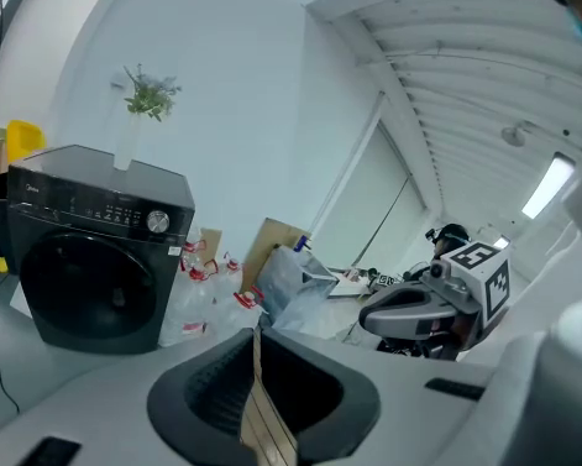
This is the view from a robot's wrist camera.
Operator: How far does pixel <255, 165> lie from the point of view of this shot?
Robot: I'd say 129 centimeters.
Operator: Is pixel <237, 93> in front of pixel <250, 218>, as seen from the camera? True or false?
Robot: True
Operator: Tell me the distance from the camera to pixel <200, 125>.
Robot: Around 95 centimeters.
Operator: Estimate the distance from the camera to pixel <287, 263>.
Robot: Depth: 160 centimeters.
Operator: Of pixel <179, 304> and pixel <409, 247>, which one is farther from the camera?
Robot: My answer is pixel <409, 247>.
